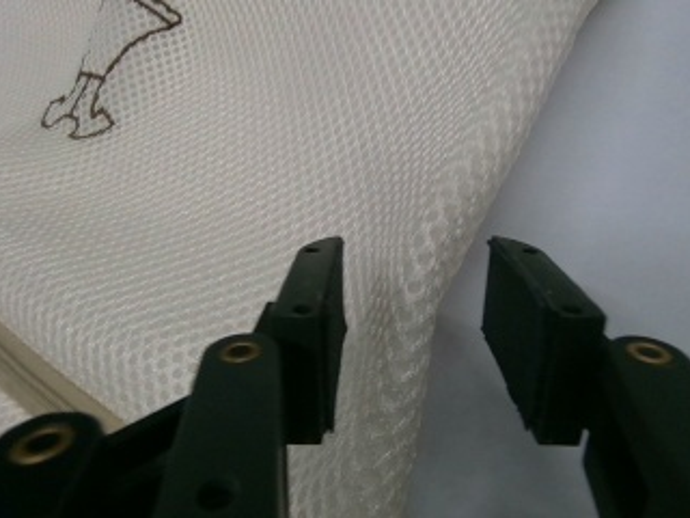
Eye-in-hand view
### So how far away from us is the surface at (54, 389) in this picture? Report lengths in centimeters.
roughly 14.3 centimeters

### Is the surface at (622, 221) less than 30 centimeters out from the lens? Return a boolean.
true

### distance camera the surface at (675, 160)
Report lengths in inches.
roughly 5.4 inches

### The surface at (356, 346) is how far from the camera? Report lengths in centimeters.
roughly 11.8 centimeters

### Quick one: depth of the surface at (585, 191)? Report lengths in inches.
roughly 5.6 inches

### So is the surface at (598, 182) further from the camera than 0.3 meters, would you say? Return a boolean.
false

